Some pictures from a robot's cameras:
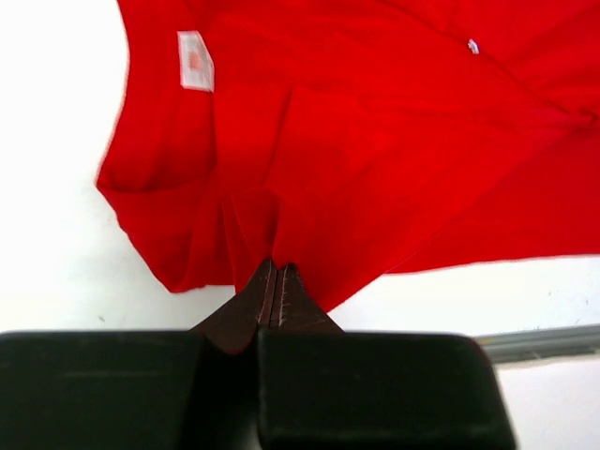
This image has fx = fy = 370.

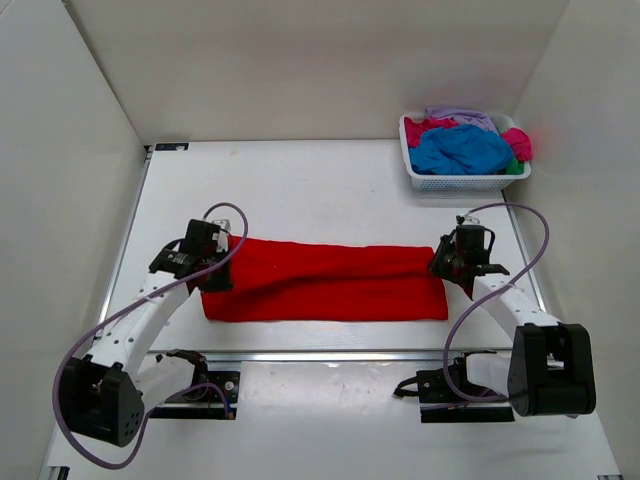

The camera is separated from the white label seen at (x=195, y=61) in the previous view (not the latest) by 0.19 m.
